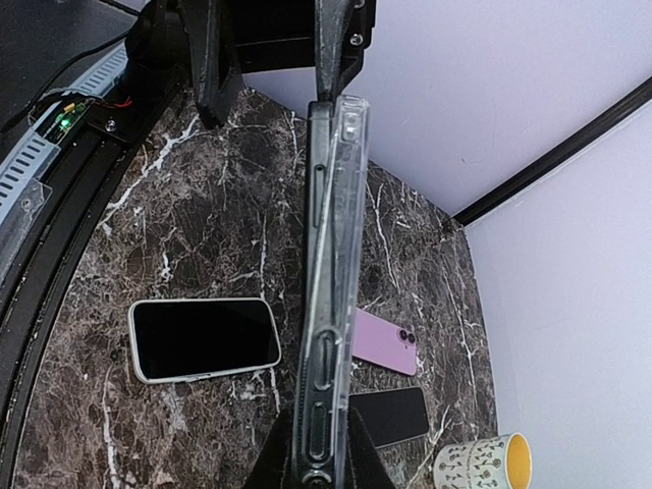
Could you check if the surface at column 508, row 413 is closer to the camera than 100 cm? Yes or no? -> yes
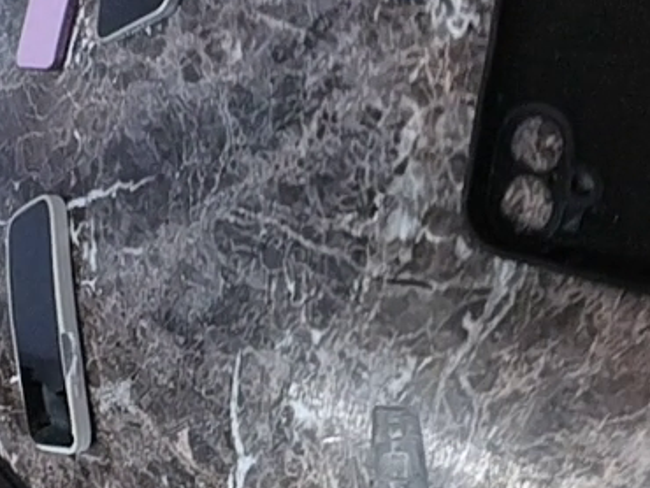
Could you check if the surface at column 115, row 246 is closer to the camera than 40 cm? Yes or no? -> yes
